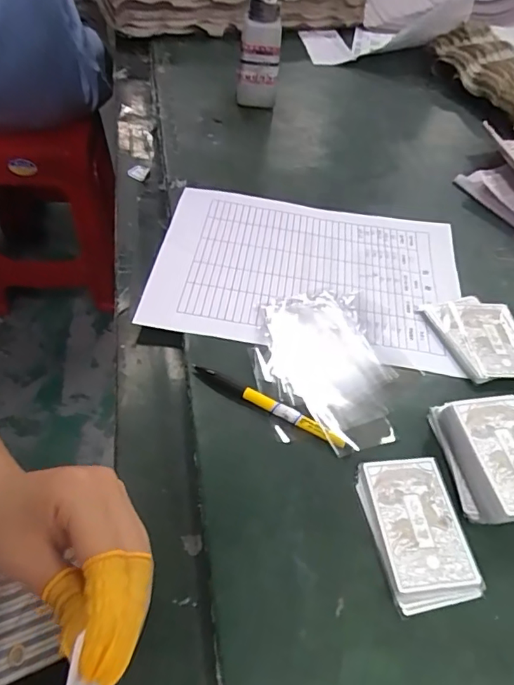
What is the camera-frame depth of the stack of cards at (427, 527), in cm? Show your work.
Opposite edges: (393, 460), (444, 607)
Physical size across the line of sight ≈ 10.3 cm
Size in pixels = √((444 − 393)² + (607 − 460)²) = 156 px
Focal length ≈ 510 px
Distance = focal length × physical size ÷ size in pixels = 510 × 10.3 ÷ 156 = 33.7 cm
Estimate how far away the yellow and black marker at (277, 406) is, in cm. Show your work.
Opposite edges: (193, 367), (346, 445)
Physical size across the line of sight ≈ 13.1 cm
Size in pixels = √((346 − 193)² + (445 − 367)²) = 172 px
Distance = focal length × physical size ÷ size in pixels = 510 × 13.1 ÷ 172 = 38.8 cm
